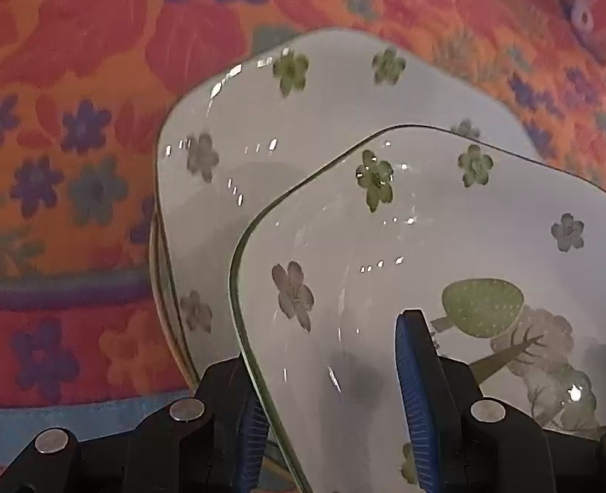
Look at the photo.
**In this picture, how far from the camera is the spot at x=598, y=56 (inches)? Write numbers in words.**
Fourteen inches

**Where along the depth axis is the spot at x=36, y=419, counting from the camera (inches)? Write numbers in words.**
Six inches

**Depth order question: does the spot at x=448, y=53 come after the spot at x=527, y=235 going away from the camera?**
Yes

**Guess how far the spot at x=563, y=355 is from the lens. Give it in inches. Write numbers in words.**
Six inches

**Is the spot at x=183, y=20 more in the foreground than the spot at x=16, y=319?**
No

**Any idea how far the spot at x=563, y=355 is from the spot at x=448, y=53 (inches)? Write numbers in words.**
Eight inches

**What distance separates the spot at x=527, y=235 from the spot at x=16, y=319 (inches)? Write numbers in words.**
Eight inches

